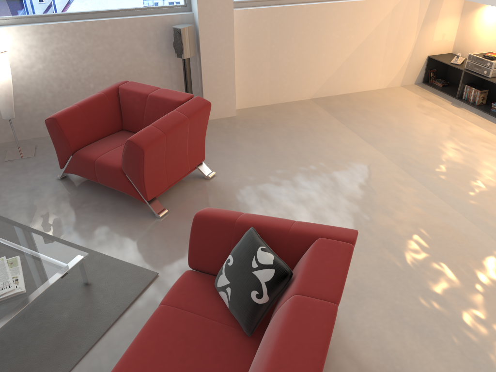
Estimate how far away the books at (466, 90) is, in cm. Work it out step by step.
Edges: (468, 85), (462, 98)
True size ≈ 18.1 cm
Apparent size = √((468 − 462)² + (98 − 85)²) = 14 px
Focal length ≈ 430 px
Distance = focal length × true size ÷ apparent size = 430 × 18.1 ÷ 14 = 555.9 cm
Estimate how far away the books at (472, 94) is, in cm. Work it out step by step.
Edges: (474, 86), (470, 102)
True size ≈ 20.9 cm
Apparent size = √((474 − 470)² + (102 − 86)²) = 16 px
Distance = focal length × true size ÷ apparent size = 430 × 20.9 ÷ 16 = 561.7 cm
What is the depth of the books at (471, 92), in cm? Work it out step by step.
Edges: (473, 84), (469, 101)
True size ≈ 22.6 cm
Apparent size = √((473 − 469)² + (101 − 84)²) = 17 px
Distance = focal length × true size ÷ apparent size = 430 × 22.6 ÷ 17 = 571.6 cm
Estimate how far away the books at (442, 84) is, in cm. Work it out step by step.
Edges: (431, 83), (449, 83)
True size ≈ 25.6 cm
Apparent size = 449 − 431 = 18 px
Distance = focal length × true size ÷ apparent size = 430 × 25.6 ÷ 18 = 611.6 cm
